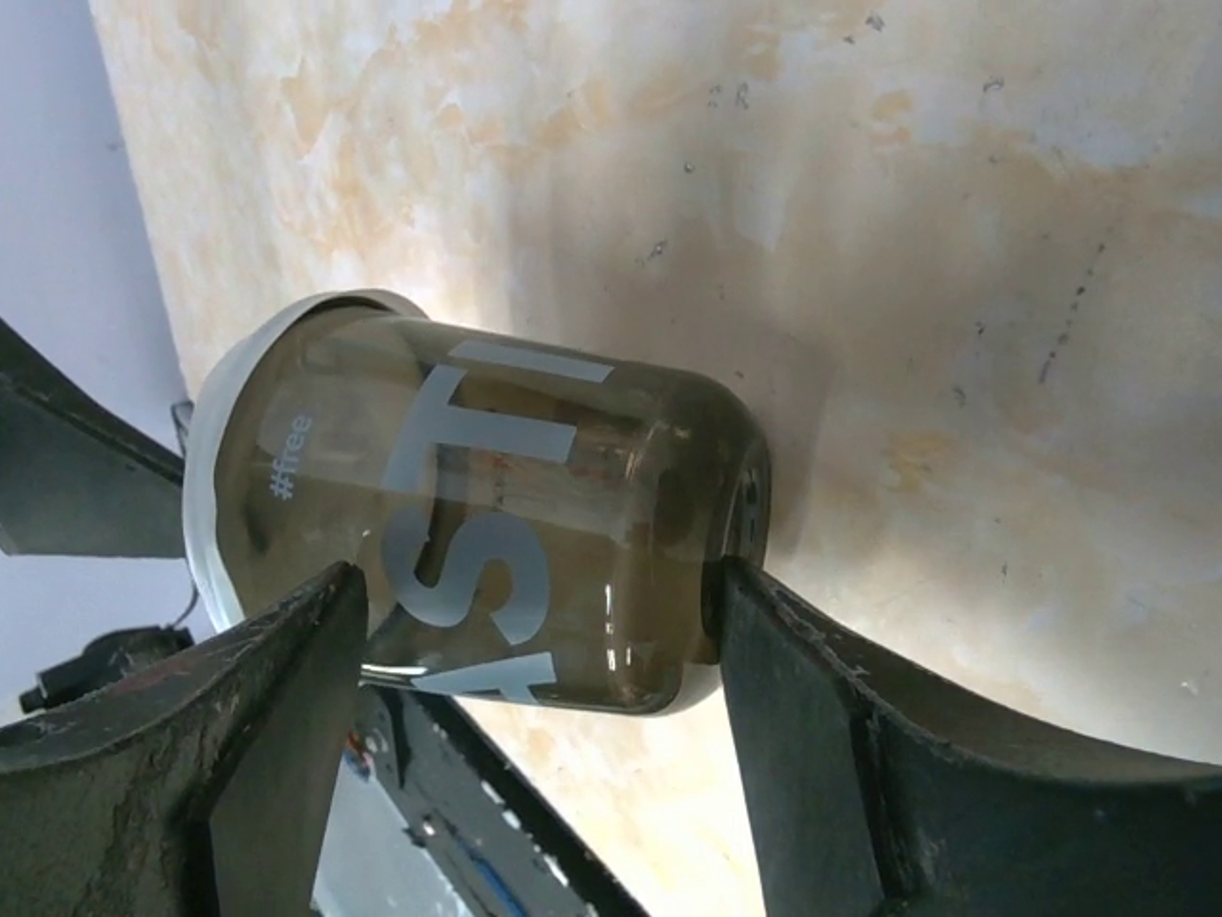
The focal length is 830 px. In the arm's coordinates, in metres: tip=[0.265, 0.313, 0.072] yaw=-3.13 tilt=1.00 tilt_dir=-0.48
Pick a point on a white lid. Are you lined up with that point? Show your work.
White lid: at (226, 381)
Where the gripper would land if lowered vertically: (539, 578)
Gap right in the image ≈ -0.053 m
Gap up in the image ≈ 0.030 m
Image right, in the arm's axes = (cos(yaw), sin(yaw)) = (cos(-3.13), sin(-3.13)) = (-1.000, -0.012)
Image up, in the arm's axes = (-sin(yaw), cos(yaw)) = (0.012, -1.000)
Move = gap right · image right + gap up · image up = -0.053 · (-1.000, -0.012) + 0.030 · (0.012, -1.000) = (0.053, -0.029) m
Goal = tip + move = (0.265, 0.313) + (0.053, -0.029) = (0.318, 0.284) m
Length of the move = √(0.053² + (-0.029)²) = 0.060 m
Lined up (within 0.02 m)? 0.060 ≥ 0.02, so no
